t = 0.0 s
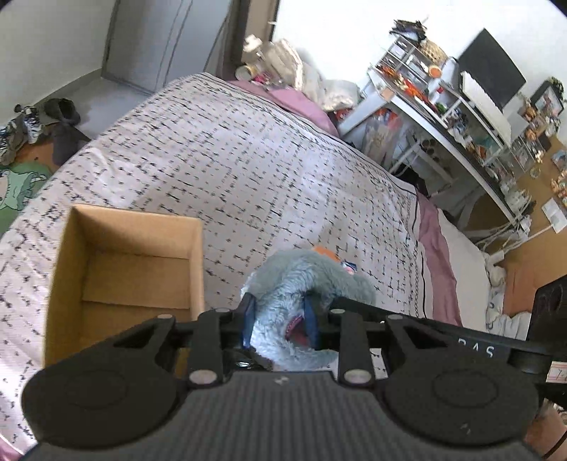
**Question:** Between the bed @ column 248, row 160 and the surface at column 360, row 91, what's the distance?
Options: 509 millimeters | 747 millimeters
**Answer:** 747 millimeters

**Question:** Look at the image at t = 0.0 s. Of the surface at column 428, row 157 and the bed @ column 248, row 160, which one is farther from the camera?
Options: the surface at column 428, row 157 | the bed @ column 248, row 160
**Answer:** the surface at column 428, row 157

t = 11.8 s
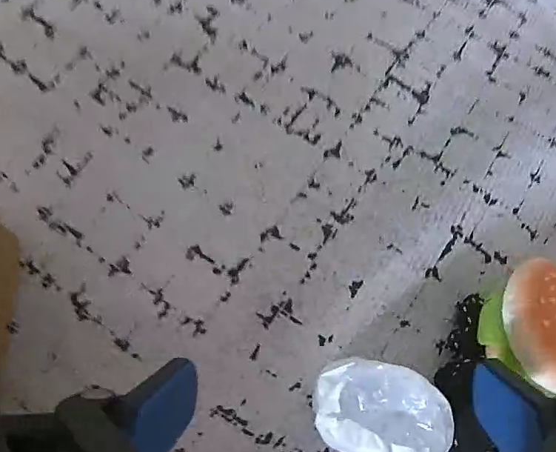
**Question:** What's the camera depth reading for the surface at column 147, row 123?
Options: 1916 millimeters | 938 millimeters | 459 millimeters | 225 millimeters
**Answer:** 225 millimeters

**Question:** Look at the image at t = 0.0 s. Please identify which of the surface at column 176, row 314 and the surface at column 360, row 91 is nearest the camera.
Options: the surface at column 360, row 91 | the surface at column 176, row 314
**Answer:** the surface at column 176, row 314

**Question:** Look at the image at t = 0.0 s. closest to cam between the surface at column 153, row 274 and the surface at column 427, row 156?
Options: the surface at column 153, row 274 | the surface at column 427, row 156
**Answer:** the surface at column 153, row 274

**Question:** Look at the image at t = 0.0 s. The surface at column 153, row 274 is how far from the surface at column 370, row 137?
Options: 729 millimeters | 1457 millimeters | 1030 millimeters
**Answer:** 1030 millimeters

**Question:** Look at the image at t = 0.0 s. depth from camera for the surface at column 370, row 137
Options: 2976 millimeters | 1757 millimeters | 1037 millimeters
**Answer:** 1037 millimeters

